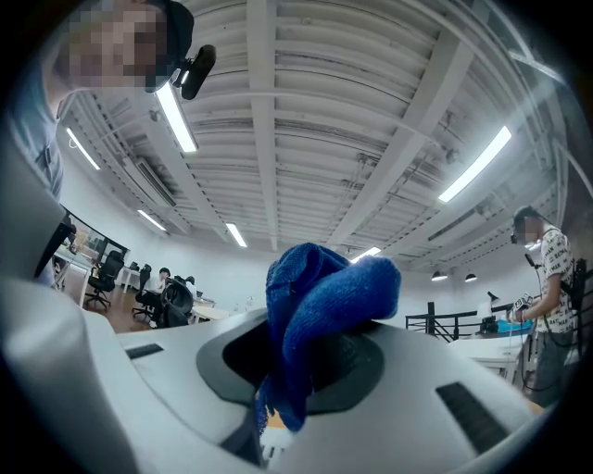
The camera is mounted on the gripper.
Distance, the cloth at (320, 310) to the spot at pixel (214, 244) (feet)? No need to be exact. Answer in JSON. -> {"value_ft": 16}
As seen in the photo, which lies farther from the camera: the spot at pixel (320, 162) or the spot at pixel (214, 244)? Answer in JSON. -> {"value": "spot at pixel (214, 244)"}
depth from camera for the spot at pixel (174, 240)
(Unit: feet) No need to be exact. Answer in JSON. -> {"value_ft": 13}
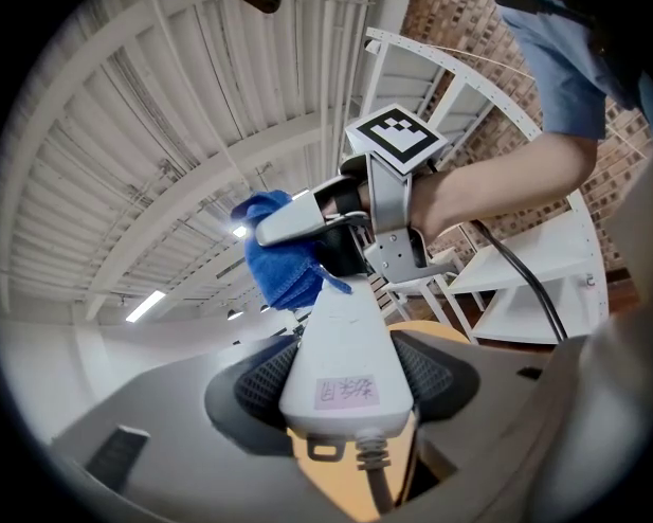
Distance, the power strip at (346, 354) to the spot at pixel (453, 284) (feet)? No need to be exact. Answer in JSON. -> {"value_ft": 4}
As seen in the photo, which lies farther from the camera: the power strip at (346, 354) or the cloth at (273, 263)? Answer in JSON. -> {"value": "cloth"}
depth from camera for the spot at pixel (336, 158)
(Unit: feet) No need to be exact. Answer in JSON. -> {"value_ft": 7}
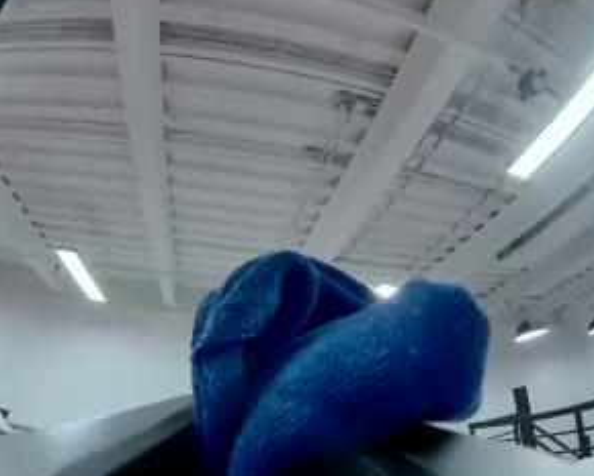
Distance, the spot at pixel (5, 181) to the cloth at (310, 421) (feet)? No need to be exact. Answer in JSON. -> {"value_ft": 12}
As seen in the photo, which lies farther from the camera: the spot at pixel (5, 181) or the cloth at (310, 421)? Answer in JSON. -> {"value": "spot at pixel (5, 181)"}
depth from camera for the spot at pixel (224, 93)
(Unit: feet) No need to be exact. Answer in JSON. -> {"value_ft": 6}
